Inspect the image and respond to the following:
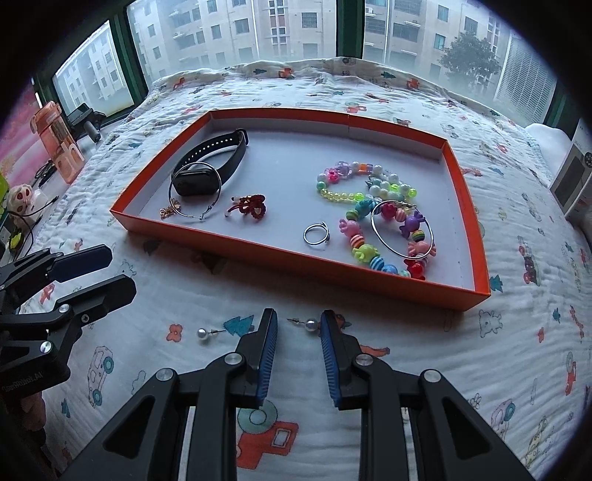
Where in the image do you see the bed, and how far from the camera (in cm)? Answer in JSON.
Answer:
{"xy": [444, 364], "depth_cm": 10.8}

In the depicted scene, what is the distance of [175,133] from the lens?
28.5 cm

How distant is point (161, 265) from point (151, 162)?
12.1 centimetres

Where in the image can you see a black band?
(211, 163)

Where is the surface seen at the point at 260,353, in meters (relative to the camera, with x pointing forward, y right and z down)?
(0.083, -0.015, 0.039)

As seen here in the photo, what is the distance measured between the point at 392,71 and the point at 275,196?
1.415ft

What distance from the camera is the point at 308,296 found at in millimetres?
138

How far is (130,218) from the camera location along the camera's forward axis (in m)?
0.149

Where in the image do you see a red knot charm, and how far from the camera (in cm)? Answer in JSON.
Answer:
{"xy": [252, 207], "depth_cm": 16.8}

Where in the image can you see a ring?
[316, 234]

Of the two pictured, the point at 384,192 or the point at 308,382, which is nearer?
the point at 308,382

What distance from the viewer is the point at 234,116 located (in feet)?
0.815

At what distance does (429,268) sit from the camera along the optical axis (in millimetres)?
143

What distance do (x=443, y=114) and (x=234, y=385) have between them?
1.567 ft

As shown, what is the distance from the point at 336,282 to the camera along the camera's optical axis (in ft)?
0.443

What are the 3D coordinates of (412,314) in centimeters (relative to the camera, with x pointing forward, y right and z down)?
(12.7, 7.3, 3.7)

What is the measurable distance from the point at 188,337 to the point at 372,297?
0.119 m

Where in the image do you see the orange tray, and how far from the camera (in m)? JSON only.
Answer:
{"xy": [296, 259], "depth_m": 0.123}

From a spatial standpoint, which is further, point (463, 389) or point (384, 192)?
point (384, 192)

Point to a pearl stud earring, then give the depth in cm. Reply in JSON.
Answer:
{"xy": [310, 325], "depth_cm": 12.7}

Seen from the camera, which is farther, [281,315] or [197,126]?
[197,126]

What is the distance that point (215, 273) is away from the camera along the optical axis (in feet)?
0.493

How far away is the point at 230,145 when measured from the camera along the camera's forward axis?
231 millimetres
